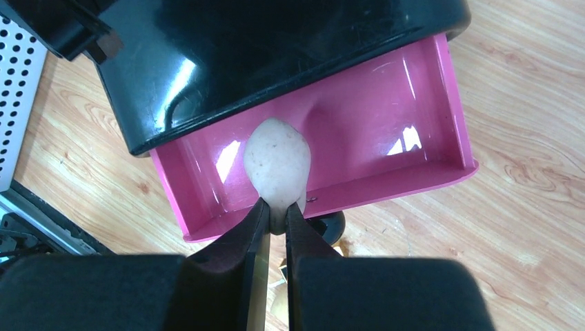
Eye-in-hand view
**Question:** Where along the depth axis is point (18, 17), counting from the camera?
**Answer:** That's 0.07 meters.

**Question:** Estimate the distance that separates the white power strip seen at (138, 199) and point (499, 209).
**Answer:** I'd need a view that shows the white power strip, and this one doesn't.

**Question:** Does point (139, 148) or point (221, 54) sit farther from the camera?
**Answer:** Point (139, 148) is further.

